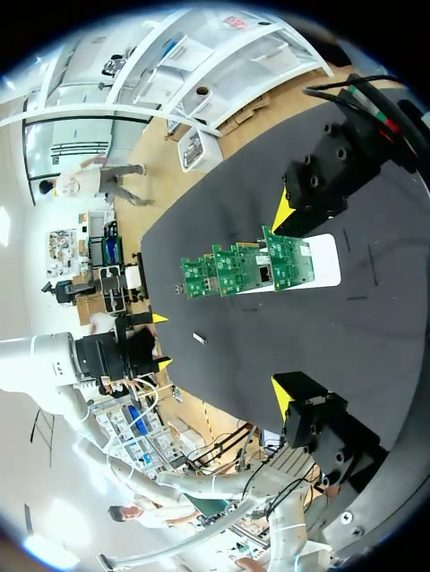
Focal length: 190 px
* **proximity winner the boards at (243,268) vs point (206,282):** The boards at (243,268).
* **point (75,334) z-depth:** 3.05 m.
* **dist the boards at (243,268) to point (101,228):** 4.71 m.
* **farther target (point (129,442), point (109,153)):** Point (129,442).
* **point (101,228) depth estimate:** 3.80 m.
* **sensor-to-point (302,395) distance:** 0.07 m.
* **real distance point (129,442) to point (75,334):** 2.92 m.
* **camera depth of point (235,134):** 1.06 m.
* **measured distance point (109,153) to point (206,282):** 4.34 m.
